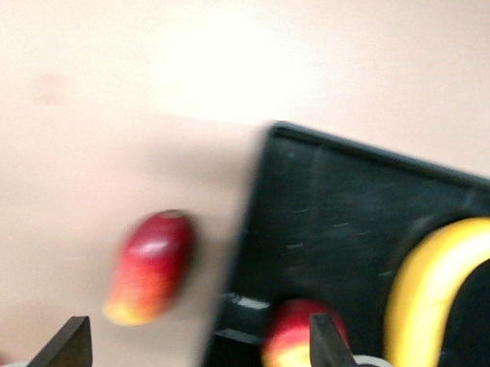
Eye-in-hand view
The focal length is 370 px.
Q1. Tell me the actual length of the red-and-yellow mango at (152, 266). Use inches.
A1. around 5 in

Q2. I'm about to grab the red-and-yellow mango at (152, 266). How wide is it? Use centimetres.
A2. Approximately 6 cm.

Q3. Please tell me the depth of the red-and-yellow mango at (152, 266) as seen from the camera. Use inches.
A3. About 13 in.

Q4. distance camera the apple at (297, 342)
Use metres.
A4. Maybe 0.32 m.

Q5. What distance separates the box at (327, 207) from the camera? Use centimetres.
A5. It's about 36 cm away.

